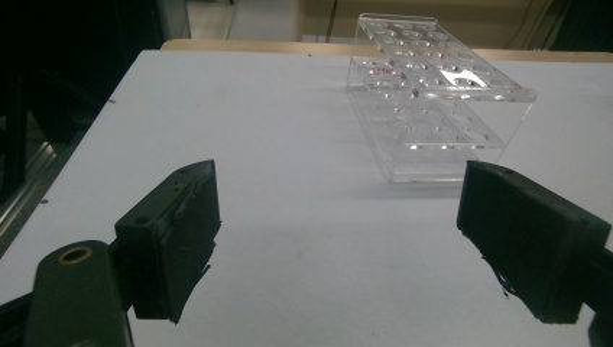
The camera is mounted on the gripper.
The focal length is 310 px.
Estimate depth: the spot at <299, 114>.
292 mm
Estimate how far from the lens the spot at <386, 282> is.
169 mm
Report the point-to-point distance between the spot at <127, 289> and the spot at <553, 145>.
350 mm
